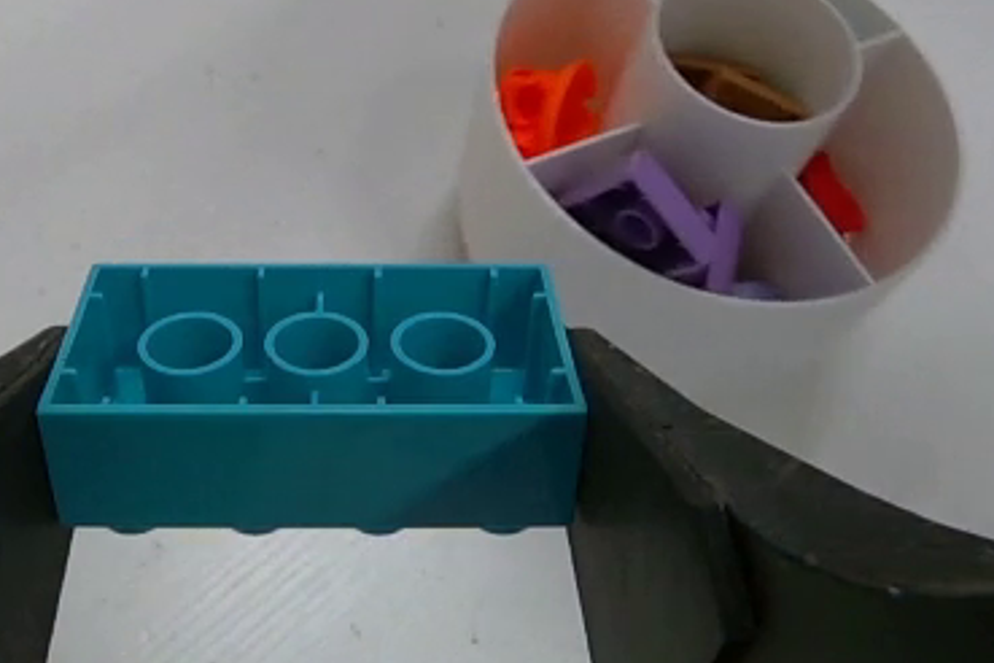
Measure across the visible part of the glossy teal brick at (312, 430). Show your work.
True span ~ 3.5 cm
Edges: (312, 265), (312, 526)
Span in the image = 526 - 265 = 261 px
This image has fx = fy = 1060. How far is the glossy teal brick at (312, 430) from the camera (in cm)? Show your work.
Depth = focal length * true span / span in the image = 1060 * 3.5 / 261 = 14.2 cm
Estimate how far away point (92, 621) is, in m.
0.319
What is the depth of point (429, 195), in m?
0.410
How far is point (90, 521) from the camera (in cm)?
13.0
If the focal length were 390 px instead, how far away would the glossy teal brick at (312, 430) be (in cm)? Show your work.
Depth = focal length * true span / span in the image = 390 * 3.5 / 261 = 5.2 cm
